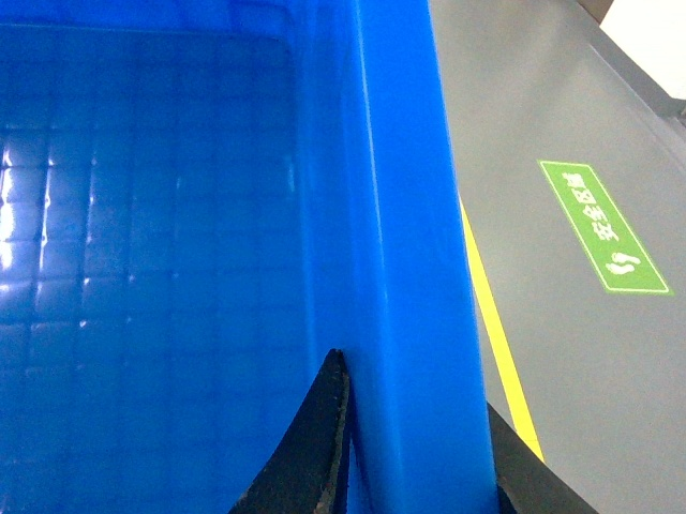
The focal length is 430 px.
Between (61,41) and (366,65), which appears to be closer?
(366,65)

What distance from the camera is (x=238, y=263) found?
0.714 feet

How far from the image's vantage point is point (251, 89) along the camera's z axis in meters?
0.24

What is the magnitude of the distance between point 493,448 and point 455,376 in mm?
11

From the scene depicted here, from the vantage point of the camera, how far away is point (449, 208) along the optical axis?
0.225ft

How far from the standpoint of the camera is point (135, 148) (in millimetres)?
228

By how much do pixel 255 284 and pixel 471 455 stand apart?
0.17 metres

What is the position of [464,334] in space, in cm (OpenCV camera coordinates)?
(1.7, 1.1, 6.5)

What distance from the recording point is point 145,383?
199mm

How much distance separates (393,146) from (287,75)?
0.21 m

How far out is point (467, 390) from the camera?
64 mm

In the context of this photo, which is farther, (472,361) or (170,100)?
(170,100)

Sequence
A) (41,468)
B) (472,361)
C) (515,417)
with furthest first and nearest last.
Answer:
1. (515,417)
2. (41,468)
3. (472,361)

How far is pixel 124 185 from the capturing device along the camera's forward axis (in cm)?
22.3

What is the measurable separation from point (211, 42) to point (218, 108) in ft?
0.14

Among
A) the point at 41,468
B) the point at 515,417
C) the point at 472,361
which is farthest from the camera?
the point at 515,417

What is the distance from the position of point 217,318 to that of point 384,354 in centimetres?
16.2

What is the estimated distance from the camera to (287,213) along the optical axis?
0.23 metres

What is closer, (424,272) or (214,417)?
(424,272)

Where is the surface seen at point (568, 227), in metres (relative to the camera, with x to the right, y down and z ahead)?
(0.791, -0.133, 1.560)

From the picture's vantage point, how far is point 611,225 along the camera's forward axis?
160.6cm

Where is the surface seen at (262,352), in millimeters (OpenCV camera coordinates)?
(-44, 44, 209)
